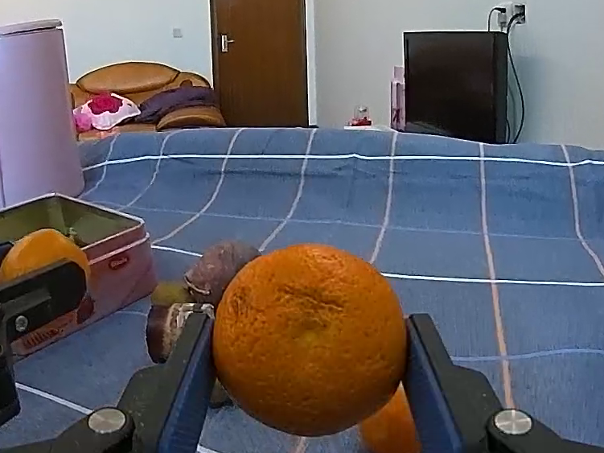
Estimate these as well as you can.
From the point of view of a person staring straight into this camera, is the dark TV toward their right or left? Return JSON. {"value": "left"}
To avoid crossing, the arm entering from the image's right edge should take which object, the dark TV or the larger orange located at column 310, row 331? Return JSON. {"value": "the dark TV"}
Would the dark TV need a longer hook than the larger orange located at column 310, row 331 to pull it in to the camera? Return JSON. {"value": "yes"}
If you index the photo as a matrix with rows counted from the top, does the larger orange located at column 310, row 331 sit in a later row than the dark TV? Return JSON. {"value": "yes"}
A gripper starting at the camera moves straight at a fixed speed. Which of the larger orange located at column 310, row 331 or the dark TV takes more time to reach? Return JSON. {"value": "the dark TV"}
